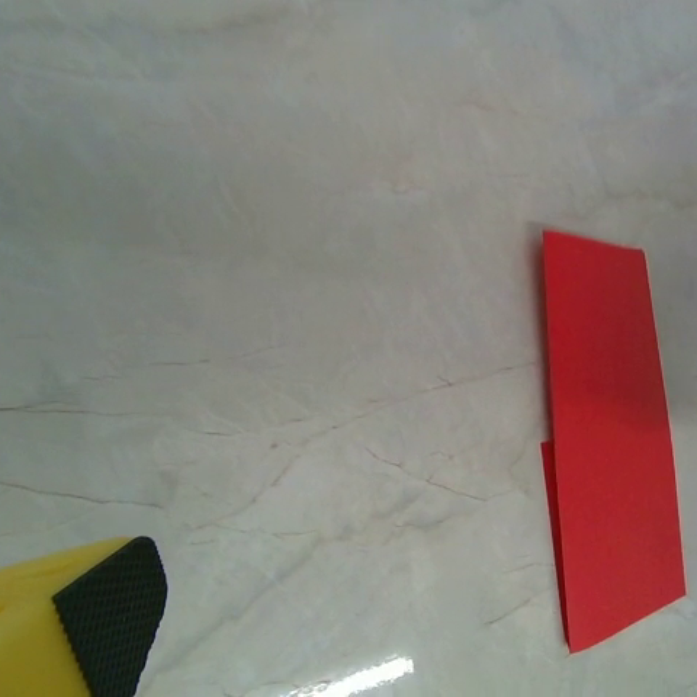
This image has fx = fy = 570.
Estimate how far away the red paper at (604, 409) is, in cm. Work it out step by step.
Real span ≈ 19.5 cm
Endpoints: (590, 240), (624, 628)
Apparent span = √((624 - 590)² + (628 - 240)²) = 389 px
Distance from the camera = focal length × real span / apparent span = 570 × 19.5 / 389 = 28.6 cm
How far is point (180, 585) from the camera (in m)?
0.17
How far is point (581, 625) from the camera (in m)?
0.26
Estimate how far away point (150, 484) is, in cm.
16.7
